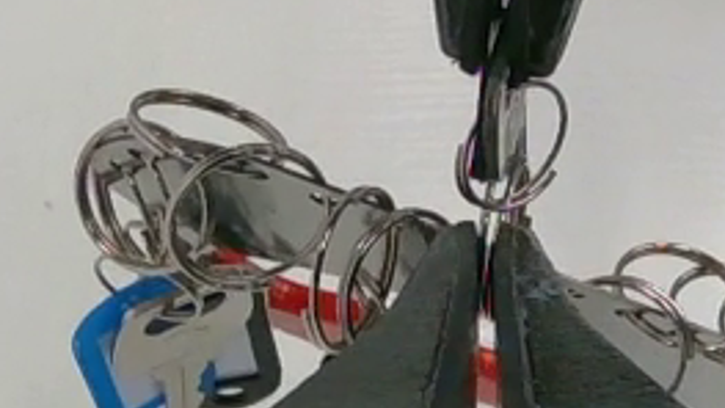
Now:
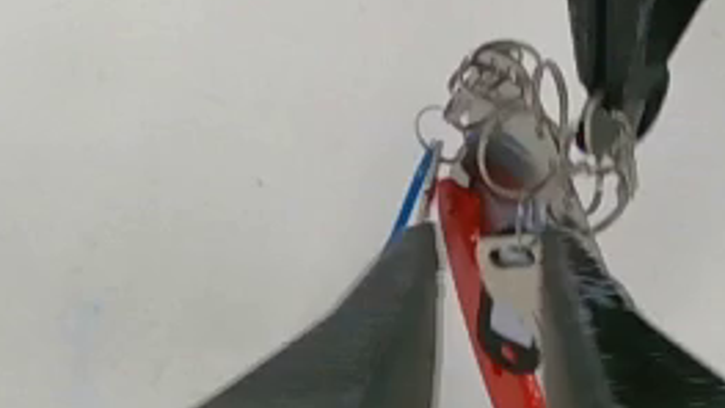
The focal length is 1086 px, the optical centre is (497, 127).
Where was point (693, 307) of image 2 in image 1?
[562, 240]
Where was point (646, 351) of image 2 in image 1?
on the gripper
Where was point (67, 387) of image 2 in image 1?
out of view
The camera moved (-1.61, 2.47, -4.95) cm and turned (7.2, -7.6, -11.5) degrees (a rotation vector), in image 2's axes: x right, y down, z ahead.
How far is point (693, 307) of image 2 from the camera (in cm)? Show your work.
In image 1: (562, 240)
Lens distortion: small
Without the rotation = (562, 240) rotated by (-7.2, 7.6, 11.5) degrees = (672, 409)
Disparity in y = 409 - 307 = 102 px
Pixels from centre = 409 - 127 = 282 px
Depth = (focal length * move down - pixels from centre * move ahead) / disparity = (1086 * 2.47 - 282 * (-4.95)) / 102 = (2682.42 - (-1395.9)) / 102 = 4078.32 / 102 = 40.0 cm
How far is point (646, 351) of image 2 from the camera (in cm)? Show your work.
In image 1: it moves with the camera, so can't triangulate
Depth ≈ 9.9 cm
